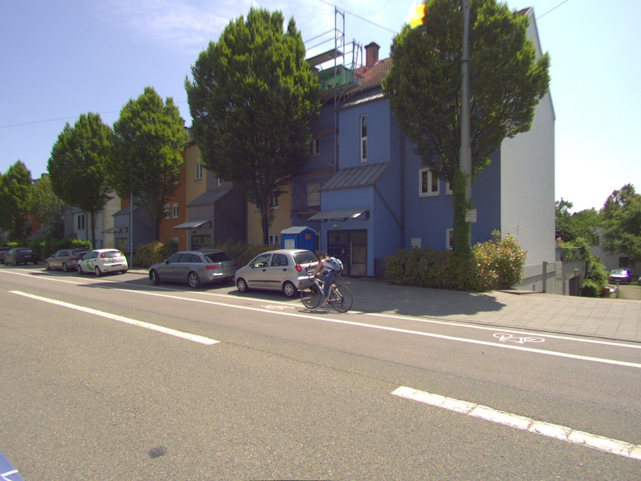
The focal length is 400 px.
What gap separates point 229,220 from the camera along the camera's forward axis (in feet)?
81.5

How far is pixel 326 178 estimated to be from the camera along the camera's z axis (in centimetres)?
2190

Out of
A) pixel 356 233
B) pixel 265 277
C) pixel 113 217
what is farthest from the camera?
pixel 113 217

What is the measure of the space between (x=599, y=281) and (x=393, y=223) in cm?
2742

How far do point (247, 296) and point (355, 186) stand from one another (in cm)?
695

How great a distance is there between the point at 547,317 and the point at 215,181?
21.5m

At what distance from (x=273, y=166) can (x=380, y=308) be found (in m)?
10.5

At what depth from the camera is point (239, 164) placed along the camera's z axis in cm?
1881

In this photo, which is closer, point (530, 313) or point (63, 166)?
point (530, 313)

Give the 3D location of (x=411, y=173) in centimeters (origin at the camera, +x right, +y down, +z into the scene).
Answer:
(418, -299, 1880)

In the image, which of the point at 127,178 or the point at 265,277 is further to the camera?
the point at 127,178

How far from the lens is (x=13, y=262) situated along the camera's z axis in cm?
3240

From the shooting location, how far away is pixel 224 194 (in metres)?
24.8

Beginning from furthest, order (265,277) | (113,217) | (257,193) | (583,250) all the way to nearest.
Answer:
(113,217) > (583,250) > (257,193) > (265,277)

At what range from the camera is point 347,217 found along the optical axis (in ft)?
54.9

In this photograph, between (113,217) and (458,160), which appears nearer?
(458,160)

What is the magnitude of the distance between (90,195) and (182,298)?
1006 inches

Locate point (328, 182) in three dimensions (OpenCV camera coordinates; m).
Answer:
(0.42, -3.06, 21.89)

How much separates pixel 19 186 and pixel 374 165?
150 feet

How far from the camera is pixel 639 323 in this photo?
8880mm

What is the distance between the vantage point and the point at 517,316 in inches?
381

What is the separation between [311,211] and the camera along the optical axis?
69.7 ft

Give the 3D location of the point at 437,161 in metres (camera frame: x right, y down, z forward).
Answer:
(5.16, -3.39, 18.04)
